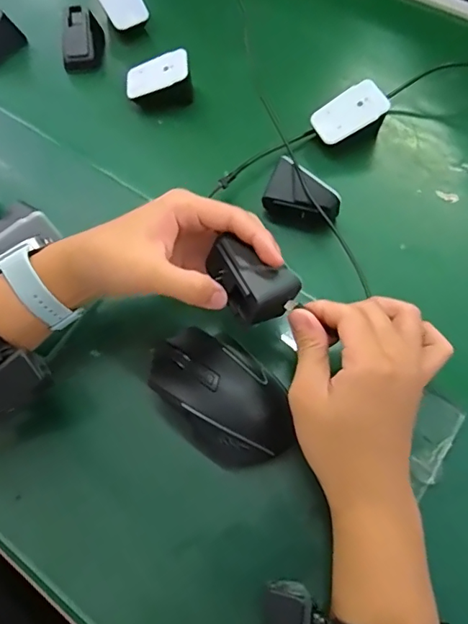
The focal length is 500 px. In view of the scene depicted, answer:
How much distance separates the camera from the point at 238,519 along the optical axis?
387 millimetres

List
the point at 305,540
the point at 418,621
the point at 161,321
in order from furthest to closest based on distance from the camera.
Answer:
1. the point at 161,321
2. the point at 305,540
3. the point at 418,621

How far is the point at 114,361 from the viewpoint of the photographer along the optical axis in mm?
424

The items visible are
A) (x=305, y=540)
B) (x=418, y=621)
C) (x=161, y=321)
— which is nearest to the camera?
(x=418, y=621)

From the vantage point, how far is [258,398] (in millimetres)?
361

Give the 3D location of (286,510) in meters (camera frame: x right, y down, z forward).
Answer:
(0.038, 0.147, 0.377)

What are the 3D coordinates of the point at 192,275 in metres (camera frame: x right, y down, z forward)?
(-0.028, -0.024, 0.335)

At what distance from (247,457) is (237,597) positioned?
0.10 m

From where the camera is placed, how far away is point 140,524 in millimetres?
395

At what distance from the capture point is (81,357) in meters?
0.42

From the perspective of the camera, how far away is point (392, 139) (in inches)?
19.84

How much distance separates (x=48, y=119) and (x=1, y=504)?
0.43 metres

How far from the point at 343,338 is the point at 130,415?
0.19m

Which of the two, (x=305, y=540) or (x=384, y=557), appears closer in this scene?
(x=384, y=557)

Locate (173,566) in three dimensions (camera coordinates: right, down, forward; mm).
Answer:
(-45, 190, 380)

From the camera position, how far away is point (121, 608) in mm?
370

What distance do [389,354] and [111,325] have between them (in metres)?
0.24

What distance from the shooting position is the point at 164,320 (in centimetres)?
42.9

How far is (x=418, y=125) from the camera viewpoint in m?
0.51

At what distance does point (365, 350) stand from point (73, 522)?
264 mm

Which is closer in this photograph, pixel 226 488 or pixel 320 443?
pixel 320 443

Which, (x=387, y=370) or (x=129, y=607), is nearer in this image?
(x=387, y=370)

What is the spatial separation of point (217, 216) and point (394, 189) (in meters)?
0.23
